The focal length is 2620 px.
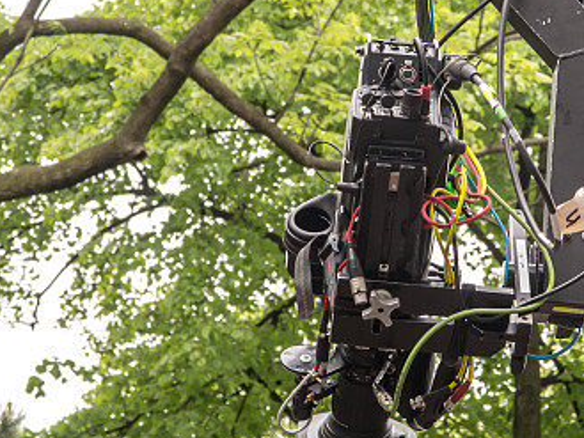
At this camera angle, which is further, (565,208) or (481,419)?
(481,419)

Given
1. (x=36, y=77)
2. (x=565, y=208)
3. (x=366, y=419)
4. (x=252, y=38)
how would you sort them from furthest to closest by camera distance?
(x=36, y=77), (x=252, y=38), (x=366, y=419), (x=565, y=208)

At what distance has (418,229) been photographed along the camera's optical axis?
735cm

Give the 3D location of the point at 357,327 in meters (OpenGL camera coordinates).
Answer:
(0.18, -0.30, -7.23)

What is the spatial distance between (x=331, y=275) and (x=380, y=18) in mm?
16877

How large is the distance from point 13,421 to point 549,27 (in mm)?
10427

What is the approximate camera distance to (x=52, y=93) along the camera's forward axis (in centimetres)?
2771

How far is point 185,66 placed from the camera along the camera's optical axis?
61.6ft

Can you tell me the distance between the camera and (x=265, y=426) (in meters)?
27.8

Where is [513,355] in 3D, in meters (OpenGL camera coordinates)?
(0.62, -0.38, -7.29)

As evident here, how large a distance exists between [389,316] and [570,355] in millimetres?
21416

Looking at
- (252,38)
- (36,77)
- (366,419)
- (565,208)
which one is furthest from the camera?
(36,77)

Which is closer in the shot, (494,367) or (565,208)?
(565,208)

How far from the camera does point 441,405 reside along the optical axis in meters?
8.48

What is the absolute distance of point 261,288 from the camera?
28346 mm

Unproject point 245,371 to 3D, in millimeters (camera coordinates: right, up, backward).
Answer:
(-474, -1574, -27120)

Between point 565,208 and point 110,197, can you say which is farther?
point 110,197

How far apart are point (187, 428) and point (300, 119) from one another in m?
5.09

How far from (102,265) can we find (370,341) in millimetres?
21000

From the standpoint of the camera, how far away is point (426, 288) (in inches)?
282

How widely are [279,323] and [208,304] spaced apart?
5.63ft

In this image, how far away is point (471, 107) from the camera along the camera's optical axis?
78.3 ft

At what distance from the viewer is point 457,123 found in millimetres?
7828
